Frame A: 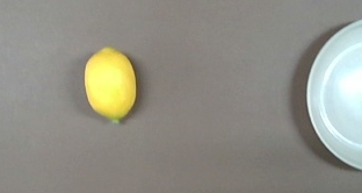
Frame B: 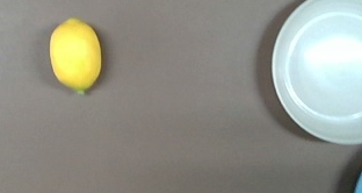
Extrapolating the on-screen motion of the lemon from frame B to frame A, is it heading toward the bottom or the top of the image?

the bottom

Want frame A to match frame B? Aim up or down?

down

